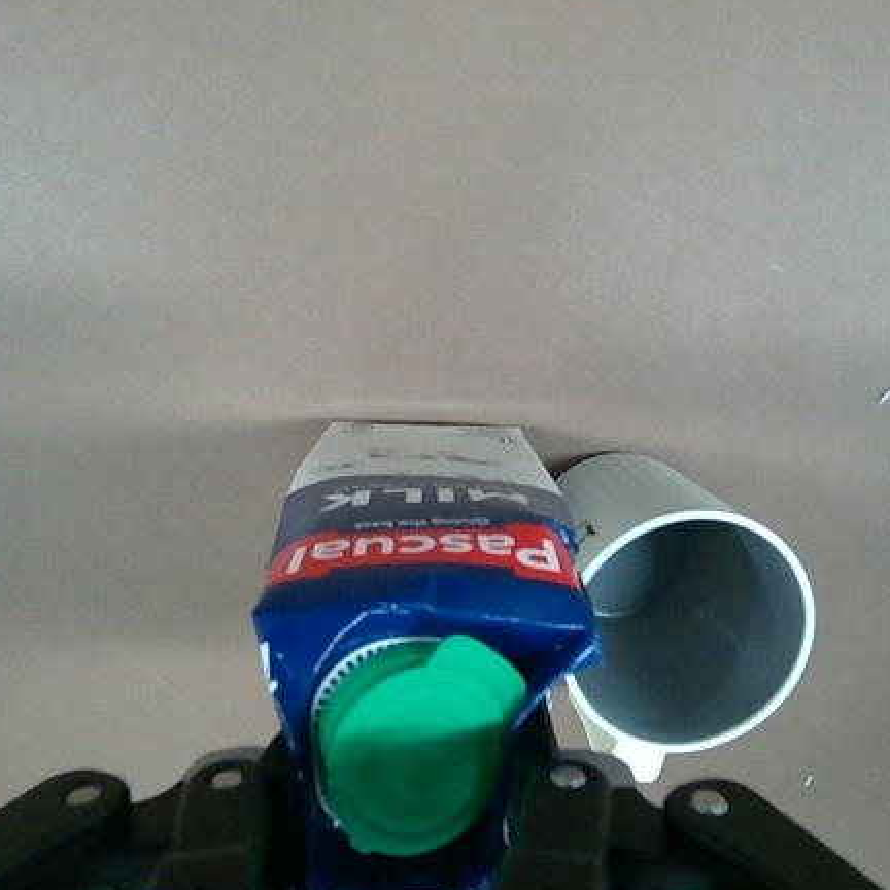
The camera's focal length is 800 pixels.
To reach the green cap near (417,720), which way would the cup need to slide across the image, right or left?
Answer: Left.
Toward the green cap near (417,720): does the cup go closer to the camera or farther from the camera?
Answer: Closer.
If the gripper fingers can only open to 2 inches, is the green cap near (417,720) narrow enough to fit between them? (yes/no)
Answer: Yes.
